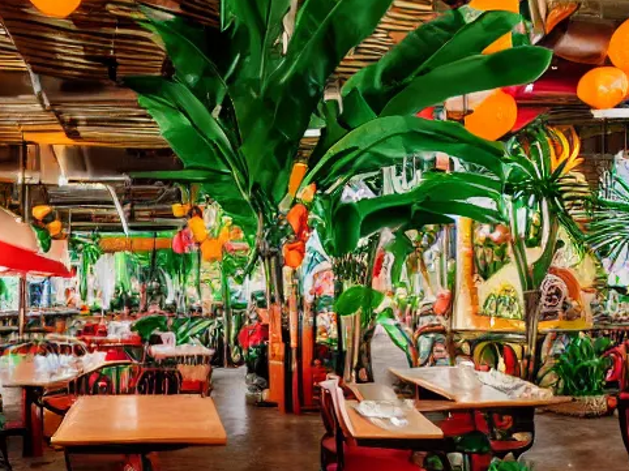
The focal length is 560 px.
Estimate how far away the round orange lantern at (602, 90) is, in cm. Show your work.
Opposite edges: (576, 88), (628, 88)
Real size ~ 29.4 cm
Size in the image = 628 - 576 = 52 px
Depth = focal length * real size / size in the image = 560 * 29.4 / 52 = 316.6 cm
